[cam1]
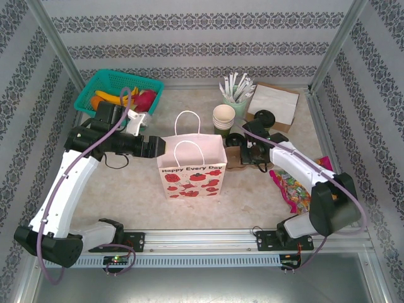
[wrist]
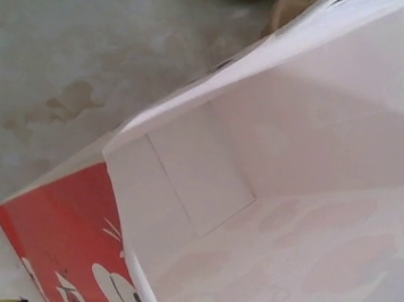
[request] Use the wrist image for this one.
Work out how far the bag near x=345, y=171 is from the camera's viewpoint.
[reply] 13.1 inches
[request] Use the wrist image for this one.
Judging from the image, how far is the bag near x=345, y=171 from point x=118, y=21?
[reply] 8.9 inches
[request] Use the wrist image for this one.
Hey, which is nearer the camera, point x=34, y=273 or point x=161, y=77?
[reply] point x=34, y=273
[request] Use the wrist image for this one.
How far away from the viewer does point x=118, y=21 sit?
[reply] 15.3 inches
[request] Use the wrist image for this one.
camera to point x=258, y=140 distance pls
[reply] 15.7 inches
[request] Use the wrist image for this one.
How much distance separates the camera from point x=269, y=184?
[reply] 16.2 inches
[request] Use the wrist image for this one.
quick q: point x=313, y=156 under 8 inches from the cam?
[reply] no
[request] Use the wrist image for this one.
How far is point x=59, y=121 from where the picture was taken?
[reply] 13.9 inches
